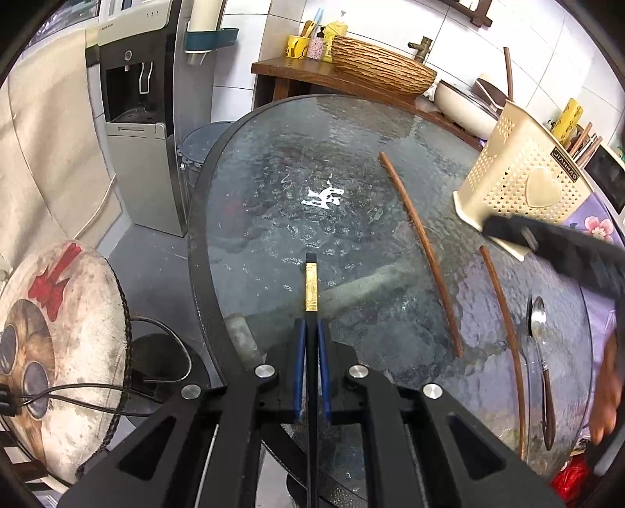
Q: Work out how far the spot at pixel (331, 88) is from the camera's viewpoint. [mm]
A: about 619 mm
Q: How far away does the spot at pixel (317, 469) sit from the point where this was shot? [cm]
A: about 8.4 cm
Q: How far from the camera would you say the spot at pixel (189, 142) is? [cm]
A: about 63.6 cm
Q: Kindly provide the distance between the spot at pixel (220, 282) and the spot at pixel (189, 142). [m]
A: about 0.732 m
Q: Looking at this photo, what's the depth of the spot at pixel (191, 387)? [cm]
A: about 6.8 cm
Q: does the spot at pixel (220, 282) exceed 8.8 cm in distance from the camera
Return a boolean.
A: true
